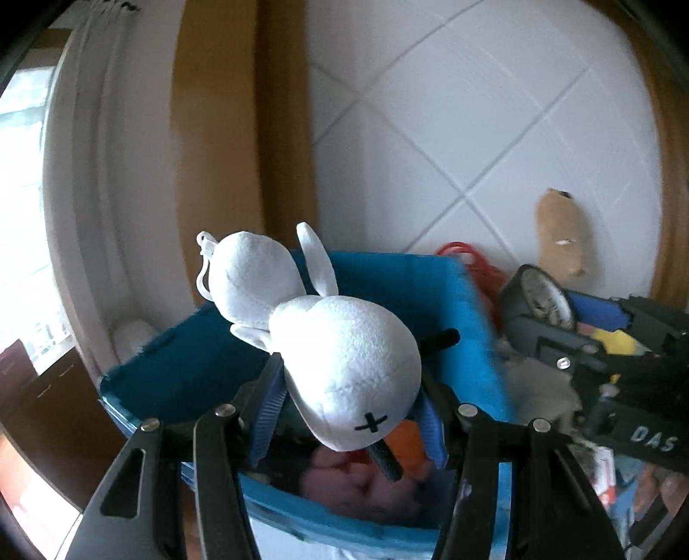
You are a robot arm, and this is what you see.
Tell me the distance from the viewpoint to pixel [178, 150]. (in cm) Roughly 57.3cm
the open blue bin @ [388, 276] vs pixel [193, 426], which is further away The open blue bin @ [388, 276]
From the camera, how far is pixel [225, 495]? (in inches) Roughly 1.6in
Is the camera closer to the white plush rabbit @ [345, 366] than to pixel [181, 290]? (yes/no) Yes
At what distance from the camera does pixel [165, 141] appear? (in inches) Roughly 28.1in
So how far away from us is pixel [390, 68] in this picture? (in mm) Roughly 554mm
